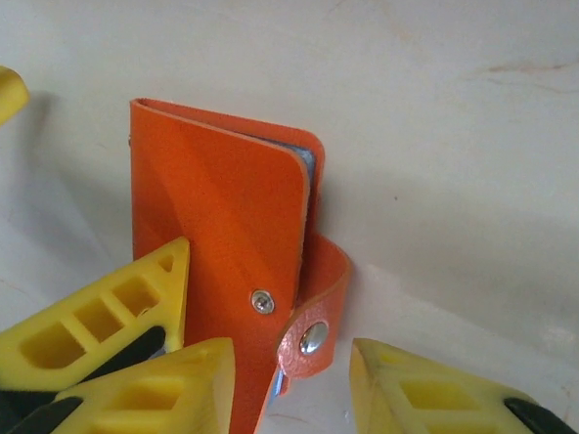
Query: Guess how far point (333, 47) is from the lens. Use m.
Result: around 0.101 m
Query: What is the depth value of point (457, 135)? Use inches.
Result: around 3.7 in
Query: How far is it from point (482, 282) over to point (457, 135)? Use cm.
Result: around 3.9 cm
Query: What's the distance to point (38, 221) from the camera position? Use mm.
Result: around 199 mm
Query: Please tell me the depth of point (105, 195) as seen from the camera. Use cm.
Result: around 16.5 cm
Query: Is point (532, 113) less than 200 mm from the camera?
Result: yes
